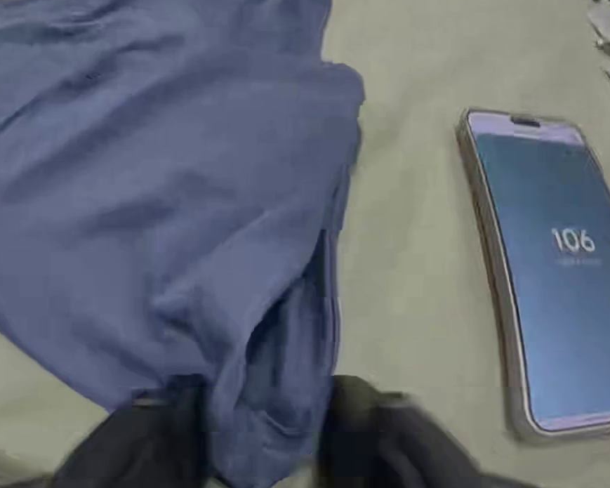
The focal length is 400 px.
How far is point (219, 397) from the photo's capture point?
94 mm

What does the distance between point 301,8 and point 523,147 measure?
0.594ft

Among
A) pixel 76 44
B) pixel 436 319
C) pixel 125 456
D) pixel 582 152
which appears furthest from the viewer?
pixel 76 44

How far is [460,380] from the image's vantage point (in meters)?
0.113

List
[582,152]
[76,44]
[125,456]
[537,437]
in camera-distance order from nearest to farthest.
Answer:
[125,456] < [537,437] < [582,152] < [76,44]

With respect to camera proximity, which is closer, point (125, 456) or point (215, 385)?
point (125, 456)

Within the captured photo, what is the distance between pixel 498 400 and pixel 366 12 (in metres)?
0.270

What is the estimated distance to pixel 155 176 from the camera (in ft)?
0.482

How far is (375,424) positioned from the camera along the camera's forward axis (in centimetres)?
8.1

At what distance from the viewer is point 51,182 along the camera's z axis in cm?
14.6

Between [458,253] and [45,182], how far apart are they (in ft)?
0.555

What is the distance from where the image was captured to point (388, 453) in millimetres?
74

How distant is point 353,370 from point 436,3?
308 mm

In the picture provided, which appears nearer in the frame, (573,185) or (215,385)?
(215,385)

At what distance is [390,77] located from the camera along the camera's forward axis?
0.684 ft

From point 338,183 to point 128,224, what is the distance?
8.0 centimetres

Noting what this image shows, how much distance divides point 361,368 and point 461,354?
0.032m

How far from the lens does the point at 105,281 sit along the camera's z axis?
12.1 centimetres

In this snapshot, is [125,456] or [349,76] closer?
[125,456]

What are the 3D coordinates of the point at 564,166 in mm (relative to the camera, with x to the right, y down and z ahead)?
(122, -33, 160)

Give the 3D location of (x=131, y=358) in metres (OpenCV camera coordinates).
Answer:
(-0.050, 0.035, 0.107)

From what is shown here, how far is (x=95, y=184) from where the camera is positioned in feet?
0.474

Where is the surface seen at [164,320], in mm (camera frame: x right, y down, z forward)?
(-42, 24, 115)
